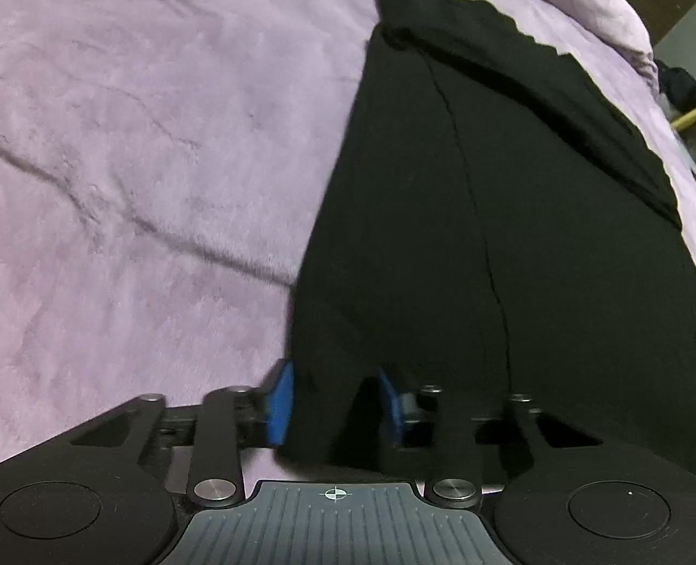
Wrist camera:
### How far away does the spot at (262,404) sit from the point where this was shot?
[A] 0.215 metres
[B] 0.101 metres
[B]

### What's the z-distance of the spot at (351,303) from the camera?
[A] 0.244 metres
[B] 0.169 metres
[B]

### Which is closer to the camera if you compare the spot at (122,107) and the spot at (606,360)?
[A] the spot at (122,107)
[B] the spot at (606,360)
[A]

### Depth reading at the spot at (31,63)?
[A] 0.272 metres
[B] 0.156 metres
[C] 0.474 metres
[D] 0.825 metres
[B]

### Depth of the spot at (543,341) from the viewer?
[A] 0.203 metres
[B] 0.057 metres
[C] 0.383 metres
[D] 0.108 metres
[A]

